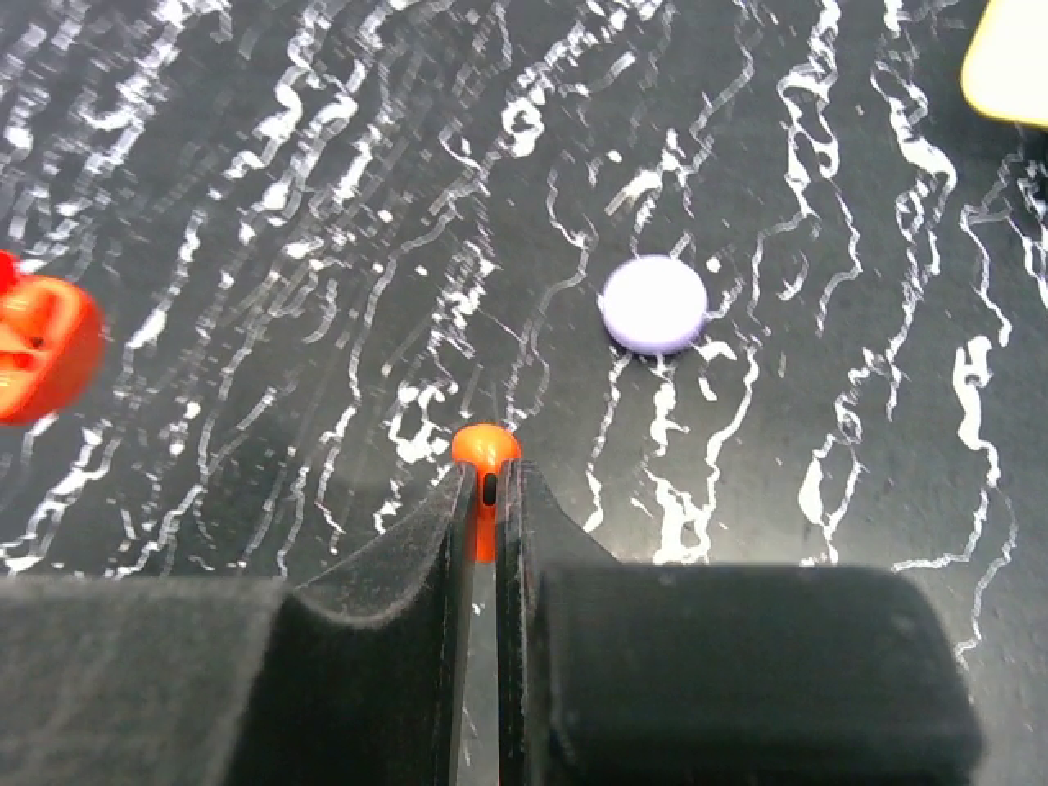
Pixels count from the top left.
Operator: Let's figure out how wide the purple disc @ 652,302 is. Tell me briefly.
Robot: Width-wise, the purple disc @ 652,302 comes in at 49mm.
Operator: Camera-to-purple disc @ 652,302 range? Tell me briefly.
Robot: Measured from the camera, the purple disc @ 652,302 is 298mm away.
